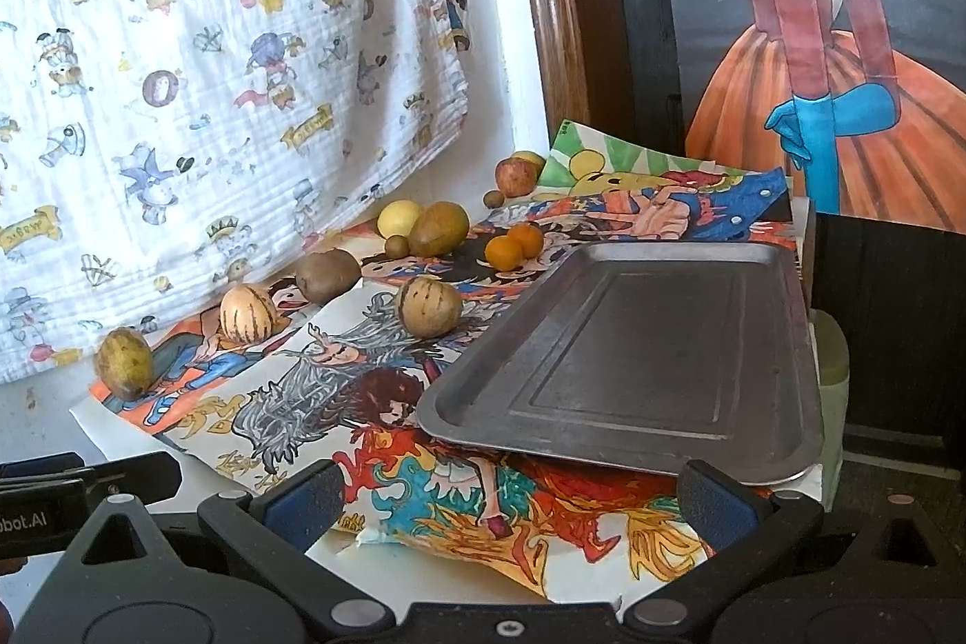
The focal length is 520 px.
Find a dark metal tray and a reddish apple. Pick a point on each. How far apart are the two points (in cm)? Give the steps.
Dark metal tray: at (636, 362), depth ≈ 30.7 cm
Reddish apple: at (514, 176), depth ≈ 73.4 cm
Gap across the image ≈ 26.4 cm
Depth gap = 73.4 - 30.7 = 42.7 cm
Straight-line distance = sqrt(gap across the image^2 + depth gap^2) = sqrt(26.4^2 + 42.7^2) = 50.2 cm
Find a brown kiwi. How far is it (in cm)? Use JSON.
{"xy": [327, 276], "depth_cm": 43.8}
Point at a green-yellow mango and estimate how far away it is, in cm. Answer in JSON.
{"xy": [124, 363], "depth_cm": 32.2}
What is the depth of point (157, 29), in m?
0.313
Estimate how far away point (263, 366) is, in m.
0.357
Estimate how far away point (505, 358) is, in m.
0.332
